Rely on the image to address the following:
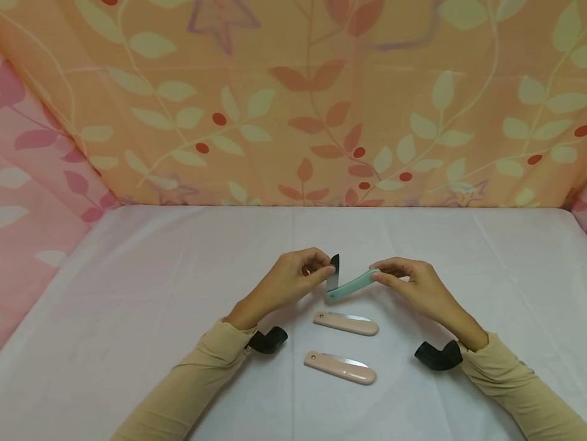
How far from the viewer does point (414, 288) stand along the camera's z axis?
0.365 metres

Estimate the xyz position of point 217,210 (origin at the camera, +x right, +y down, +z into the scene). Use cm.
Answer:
(-16.6, -2.4, 65.6)

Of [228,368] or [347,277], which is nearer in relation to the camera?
[228,368]

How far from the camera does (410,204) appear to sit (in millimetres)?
609

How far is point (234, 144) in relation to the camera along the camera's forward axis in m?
0.537

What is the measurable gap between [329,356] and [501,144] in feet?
1.576

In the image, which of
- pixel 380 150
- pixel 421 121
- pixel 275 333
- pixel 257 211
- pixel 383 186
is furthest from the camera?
pixel 257 211

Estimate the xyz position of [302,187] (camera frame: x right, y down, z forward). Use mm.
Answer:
(19, -77, 594)

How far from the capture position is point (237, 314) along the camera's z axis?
0.369 meters

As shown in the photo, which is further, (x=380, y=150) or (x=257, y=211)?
(x=257, y=211)

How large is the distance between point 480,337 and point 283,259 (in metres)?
0.267

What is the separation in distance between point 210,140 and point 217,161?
1.93 inches

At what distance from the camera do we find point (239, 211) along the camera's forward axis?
2.133 ft

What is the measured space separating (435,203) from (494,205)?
134mm

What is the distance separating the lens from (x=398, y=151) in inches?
19.88

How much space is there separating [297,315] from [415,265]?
20.7 cm

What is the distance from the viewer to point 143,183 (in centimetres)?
62.7

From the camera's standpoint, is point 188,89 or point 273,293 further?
point 188,89

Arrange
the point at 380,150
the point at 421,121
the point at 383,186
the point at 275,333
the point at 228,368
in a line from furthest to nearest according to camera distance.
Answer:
the point at 383,186, the point at 380,150, the point at 421,121, the point at 275,333, the point at 228,368

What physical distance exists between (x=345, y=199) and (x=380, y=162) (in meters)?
0.120

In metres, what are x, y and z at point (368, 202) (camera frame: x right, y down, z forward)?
(0.164, -0.044, 0.617)

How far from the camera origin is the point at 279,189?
611mm

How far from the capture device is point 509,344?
39.6cm
